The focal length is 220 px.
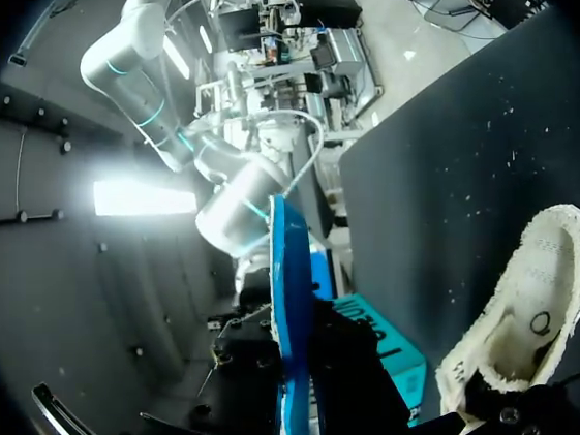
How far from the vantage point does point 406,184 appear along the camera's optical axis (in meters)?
0.298

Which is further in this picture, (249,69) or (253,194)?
(249,69)

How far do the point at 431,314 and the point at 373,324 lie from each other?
20.6cm

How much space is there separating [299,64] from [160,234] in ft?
10.867

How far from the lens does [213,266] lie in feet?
16.939

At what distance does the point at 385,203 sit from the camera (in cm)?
38.8

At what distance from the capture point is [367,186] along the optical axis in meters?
0.460

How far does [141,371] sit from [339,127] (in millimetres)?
4463

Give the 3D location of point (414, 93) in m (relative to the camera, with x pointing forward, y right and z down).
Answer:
(1.063, 0.779, -0.800)

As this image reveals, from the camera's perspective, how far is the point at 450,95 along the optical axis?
0.520ft

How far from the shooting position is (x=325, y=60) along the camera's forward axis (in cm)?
144.0

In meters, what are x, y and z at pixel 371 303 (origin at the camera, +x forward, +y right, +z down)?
(0.529, 0.220, 0.231)

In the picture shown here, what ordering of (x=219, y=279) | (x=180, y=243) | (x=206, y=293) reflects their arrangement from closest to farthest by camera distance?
(x=180, y=243) → (x=206, y=293) → (x=219, y=279)

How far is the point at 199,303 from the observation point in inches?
169.82

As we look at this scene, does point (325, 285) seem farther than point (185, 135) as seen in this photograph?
Yes

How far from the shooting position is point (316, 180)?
4.050 feet

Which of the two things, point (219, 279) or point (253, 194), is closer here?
point (253, 194)

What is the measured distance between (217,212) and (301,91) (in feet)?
12.740

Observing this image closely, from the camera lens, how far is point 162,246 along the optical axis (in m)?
3.347

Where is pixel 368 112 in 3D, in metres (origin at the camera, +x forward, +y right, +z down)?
(1.749, 0.711, -0.974)

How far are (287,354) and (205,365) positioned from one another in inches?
176.61

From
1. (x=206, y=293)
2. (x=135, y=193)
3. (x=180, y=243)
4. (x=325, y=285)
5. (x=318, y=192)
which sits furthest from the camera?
(x=206, y=293)

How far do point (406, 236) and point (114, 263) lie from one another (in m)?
3.125
